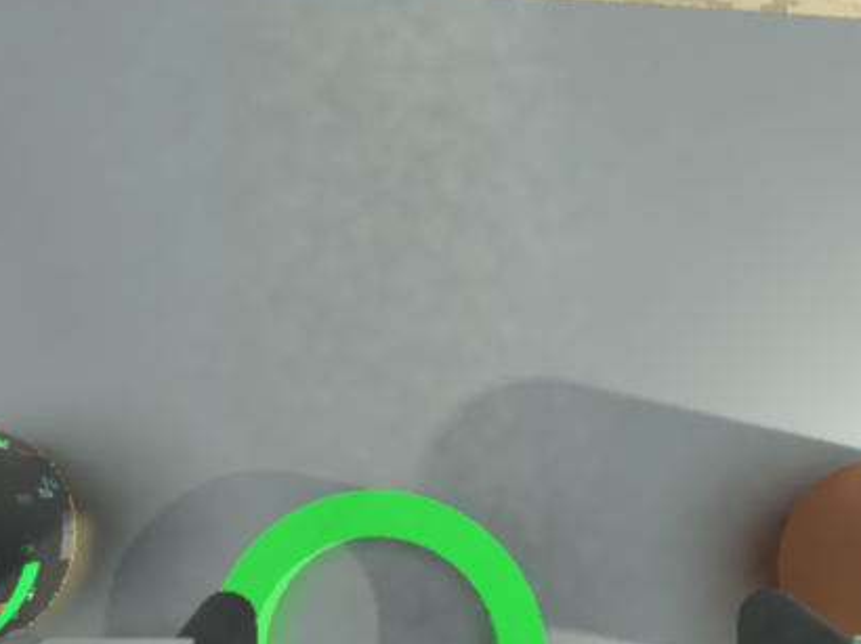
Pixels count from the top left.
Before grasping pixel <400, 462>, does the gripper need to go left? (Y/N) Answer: Y.
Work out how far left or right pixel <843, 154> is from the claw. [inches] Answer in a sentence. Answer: For the fingers to line up with pixel <843, 154>, the hand should shift 5.3 in to the right.
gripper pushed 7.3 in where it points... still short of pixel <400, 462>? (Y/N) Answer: N.
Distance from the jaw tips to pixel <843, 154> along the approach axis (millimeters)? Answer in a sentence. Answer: Only counting the approach direction, pixel <843, 154> is forward of the fingertip plane by 148 mm.
